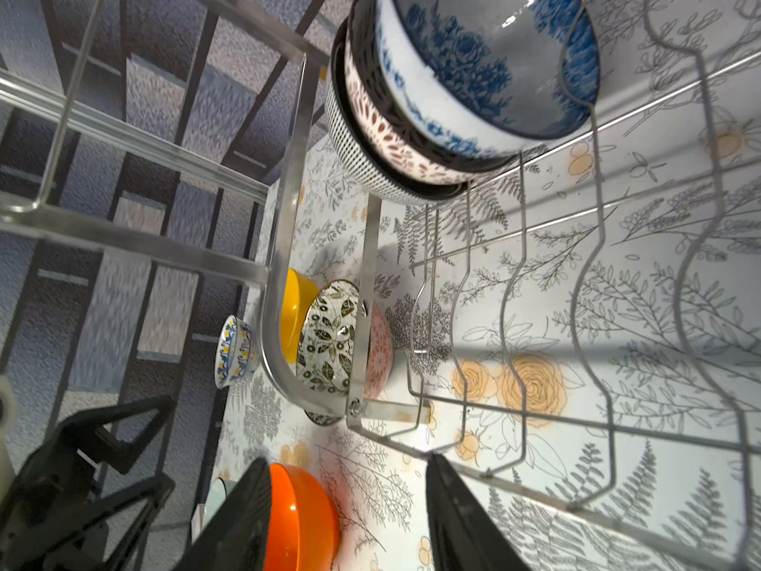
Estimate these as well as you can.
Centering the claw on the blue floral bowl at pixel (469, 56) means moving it 2.8 inches right and 4.7 inches up.
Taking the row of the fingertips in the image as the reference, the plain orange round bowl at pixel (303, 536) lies below it.
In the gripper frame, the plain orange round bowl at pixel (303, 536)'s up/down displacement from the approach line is 7.4 inches down.
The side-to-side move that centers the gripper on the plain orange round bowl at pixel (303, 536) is 1.3 inches left.
